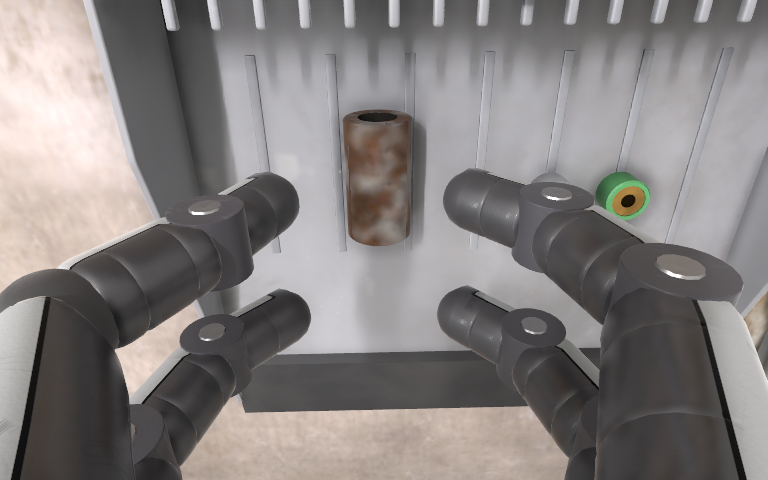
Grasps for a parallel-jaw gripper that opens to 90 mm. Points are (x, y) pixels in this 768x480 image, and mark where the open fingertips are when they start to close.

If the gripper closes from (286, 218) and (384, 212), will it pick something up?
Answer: No

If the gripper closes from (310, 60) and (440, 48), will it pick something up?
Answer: No

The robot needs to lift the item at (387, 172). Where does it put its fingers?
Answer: [[319, 170], [435, 169]]

